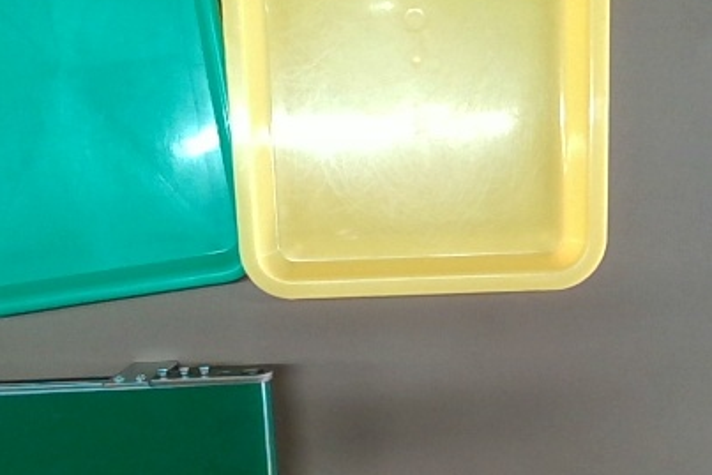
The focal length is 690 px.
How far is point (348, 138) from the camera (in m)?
0.505
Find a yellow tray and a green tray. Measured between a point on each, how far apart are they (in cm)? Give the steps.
Yellow tray: at (417, 30), depth ≈ 49.1 cm
Green tray: at (36, 25), depth ≈ 49.2 cm
Difference in the image plane ≈ 27.7 cm
Depth difference = 49.2 − 49.1 = 0.1 cm
Distance = √(difference in the image plane² + depth difference²) = √(27.7² + 0.1²) = 27.7 cm
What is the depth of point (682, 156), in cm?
50.6
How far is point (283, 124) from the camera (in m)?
0.503
